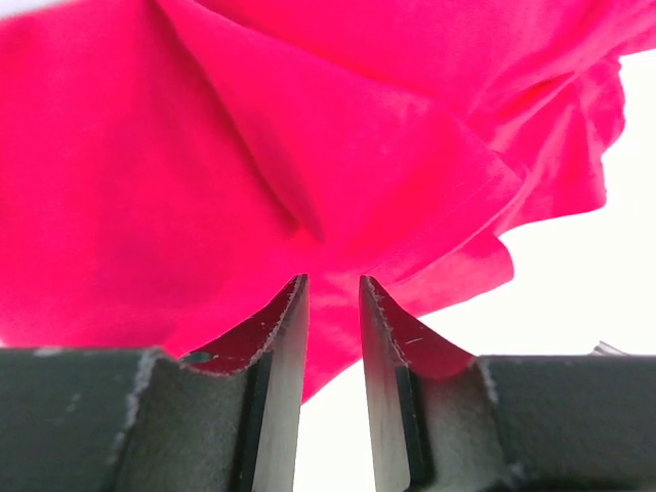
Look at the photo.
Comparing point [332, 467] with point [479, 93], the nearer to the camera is point [479, 93].
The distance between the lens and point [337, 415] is 0.276 metres.
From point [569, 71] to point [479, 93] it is 0.086 metres.
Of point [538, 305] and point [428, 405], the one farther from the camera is point [538, 305].
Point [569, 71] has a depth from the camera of 0.244 metres.
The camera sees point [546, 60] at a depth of 0.222 metres.
